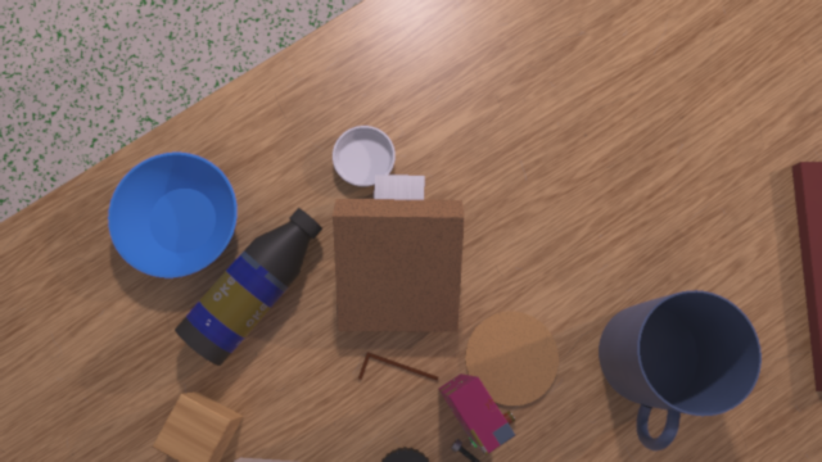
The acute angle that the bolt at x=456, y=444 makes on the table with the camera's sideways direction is 38 degrees.
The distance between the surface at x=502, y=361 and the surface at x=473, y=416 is 16.7 cm.
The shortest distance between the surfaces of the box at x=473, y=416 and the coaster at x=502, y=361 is 0.5 cm.
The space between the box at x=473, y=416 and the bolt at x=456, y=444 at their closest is 0.8 cm.
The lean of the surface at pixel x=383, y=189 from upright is 90 degrees.
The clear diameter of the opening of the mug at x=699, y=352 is 9.2 cm.
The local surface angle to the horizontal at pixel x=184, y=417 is 0 degrees.
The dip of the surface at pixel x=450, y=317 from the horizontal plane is 40 degrees.
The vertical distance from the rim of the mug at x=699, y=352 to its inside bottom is 11.1 cm.
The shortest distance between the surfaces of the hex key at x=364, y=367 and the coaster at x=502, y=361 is 2.7 cm.
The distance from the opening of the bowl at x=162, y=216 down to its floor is 2.9 cm.
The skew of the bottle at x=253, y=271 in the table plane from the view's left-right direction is 50 degrees.
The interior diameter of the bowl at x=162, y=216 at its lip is 11.2 cm.
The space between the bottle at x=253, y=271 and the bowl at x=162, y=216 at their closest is 1.4 cm.
